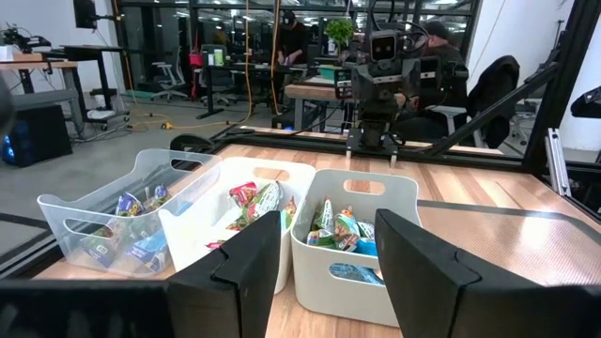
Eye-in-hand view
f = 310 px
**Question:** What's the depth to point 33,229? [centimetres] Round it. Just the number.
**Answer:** 170

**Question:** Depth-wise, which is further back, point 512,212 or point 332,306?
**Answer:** point 512,212

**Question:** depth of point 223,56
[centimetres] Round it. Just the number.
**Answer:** 353

